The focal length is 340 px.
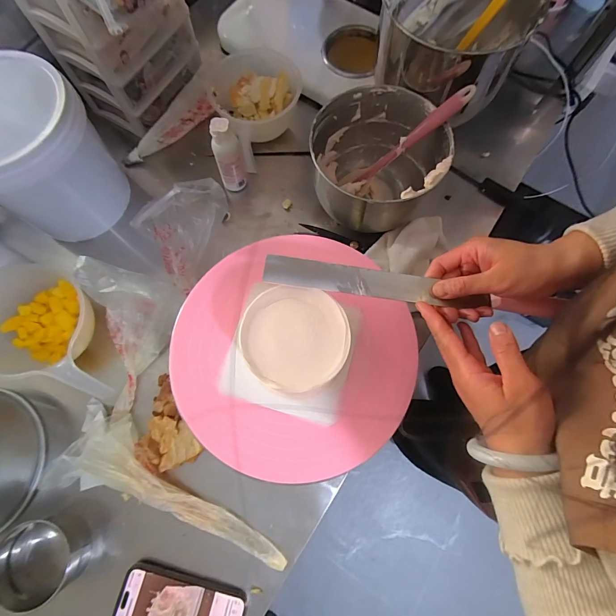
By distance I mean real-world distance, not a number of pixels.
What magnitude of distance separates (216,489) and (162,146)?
599 millimetres

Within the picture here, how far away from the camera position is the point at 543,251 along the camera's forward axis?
328mm

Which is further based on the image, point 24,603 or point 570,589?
point 24,603

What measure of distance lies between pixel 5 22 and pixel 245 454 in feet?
2.525

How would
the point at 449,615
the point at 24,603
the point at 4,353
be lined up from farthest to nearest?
the point at 449,615 → the point at 4,353 → the point at 24,603

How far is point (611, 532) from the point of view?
210mm

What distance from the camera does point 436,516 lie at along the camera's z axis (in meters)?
1.100

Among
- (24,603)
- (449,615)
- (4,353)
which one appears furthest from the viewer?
(449,615)

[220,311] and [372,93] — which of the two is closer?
[220,311]

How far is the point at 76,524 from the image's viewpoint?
456 millimetres

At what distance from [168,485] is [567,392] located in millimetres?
473

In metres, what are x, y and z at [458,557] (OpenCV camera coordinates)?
(0.469, 0.776, 1.058)

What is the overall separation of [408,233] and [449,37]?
0.376m

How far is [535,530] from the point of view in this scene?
27.1cm

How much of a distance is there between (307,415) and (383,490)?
0.908m

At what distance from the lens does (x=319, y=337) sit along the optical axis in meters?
0.337

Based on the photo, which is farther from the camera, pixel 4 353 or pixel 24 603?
pixel 4 353

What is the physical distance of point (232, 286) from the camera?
0.436m

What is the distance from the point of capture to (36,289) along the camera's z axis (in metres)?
0.519

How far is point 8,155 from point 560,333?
65.4 cm

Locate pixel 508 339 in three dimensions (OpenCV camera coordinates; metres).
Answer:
(0.176, 0.028, 0.300)

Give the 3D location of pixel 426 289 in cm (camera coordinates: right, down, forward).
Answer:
(13.0, -2.1, 37.2)

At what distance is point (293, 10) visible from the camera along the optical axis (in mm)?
631
